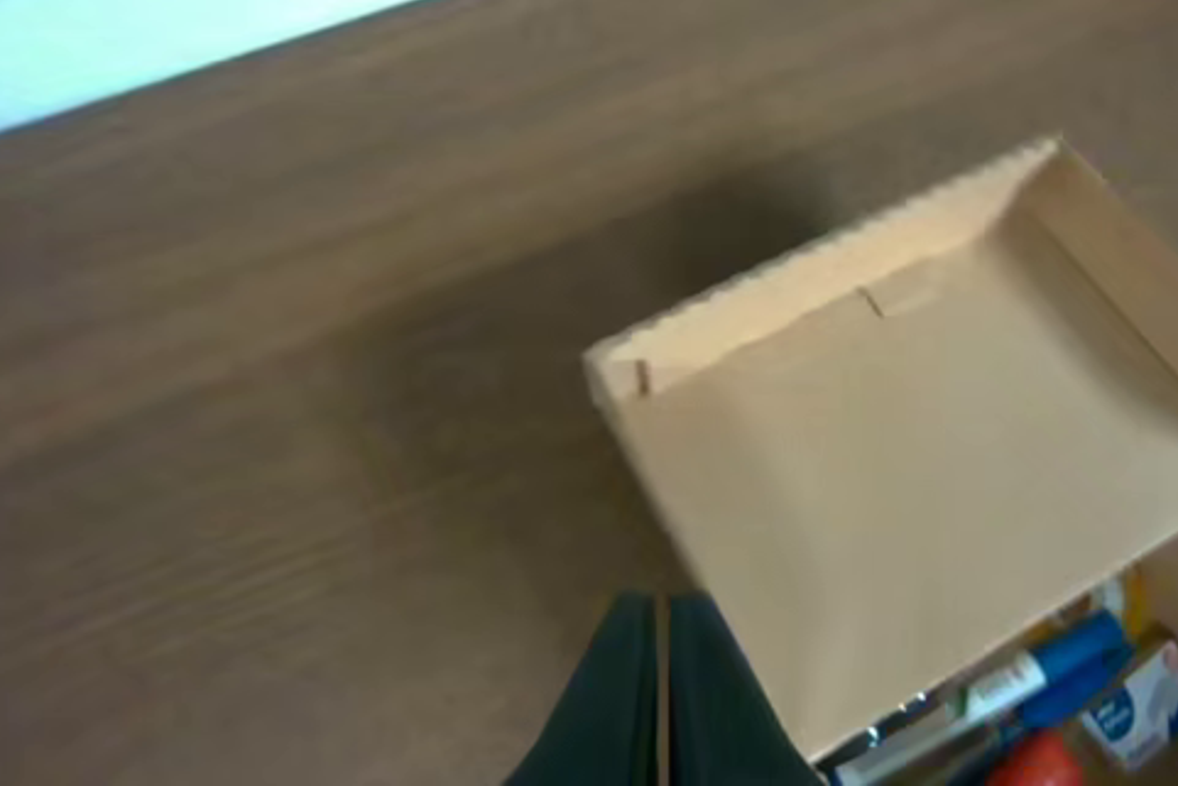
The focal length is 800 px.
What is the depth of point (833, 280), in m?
0.296
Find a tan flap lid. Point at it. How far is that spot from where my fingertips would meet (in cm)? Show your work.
Where the fingertips would meet: at (664, 628), depth ≈ 9.5 cm
Tan flap lid: at (924, 439), depth ≈ 28.5 cm
Ahead = object depth - fingertip depth = 28.5 - 9.5 = 19.0 cm
Right of the fingertips ≈ 9.1 cm
Down from the fingertips ≈ -0.1 cm
Total distance = √(ahead² + right² + down²) = √(19.0² + 9.1² + (-0.1)²) = 21.1 cm
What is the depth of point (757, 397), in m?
0.292
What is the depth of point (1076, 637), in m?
0.326
